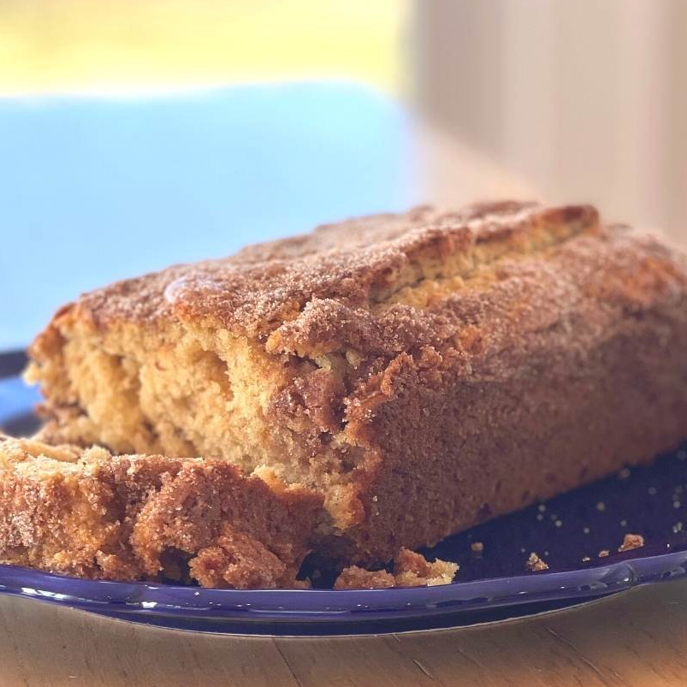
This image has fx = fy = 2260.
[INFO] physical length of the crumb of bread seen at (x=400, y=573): 2.8 cm
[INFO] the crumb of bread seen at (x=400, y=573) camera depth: 50.8 cm
